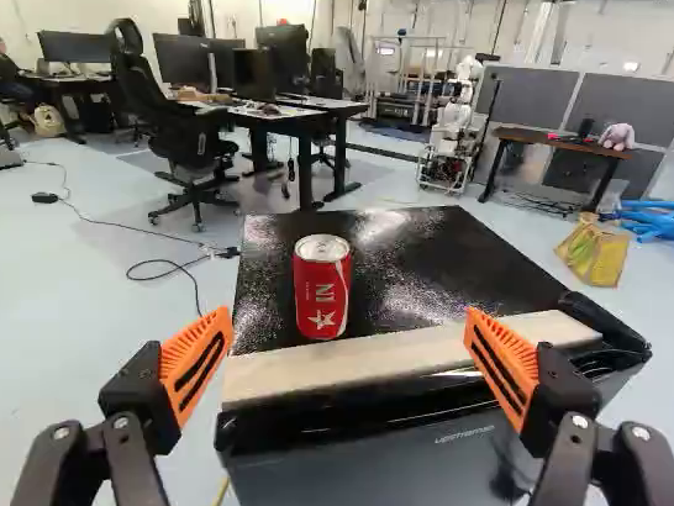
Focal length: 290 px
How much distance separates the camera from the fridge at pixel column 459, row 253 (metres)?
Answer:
0.49 m
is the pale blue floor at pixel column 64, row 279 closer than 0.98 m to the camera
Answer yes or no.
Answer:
no
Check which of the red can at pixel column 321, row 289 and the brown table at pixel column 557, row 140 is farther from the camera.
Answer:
the brown table
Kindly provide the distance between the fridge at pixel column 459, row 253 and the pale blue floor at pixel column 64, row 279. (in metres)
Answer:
2.00 m
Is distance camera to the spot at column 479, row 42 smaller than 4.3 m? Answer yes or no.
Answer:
no
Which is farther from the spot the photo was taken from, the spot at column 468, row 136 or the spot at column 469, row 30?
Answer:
the spot at column 469, row 30
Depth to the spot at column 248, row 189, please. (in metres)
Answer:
2.84 m
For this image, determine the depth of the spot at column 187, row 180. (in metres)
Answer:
2.11 m
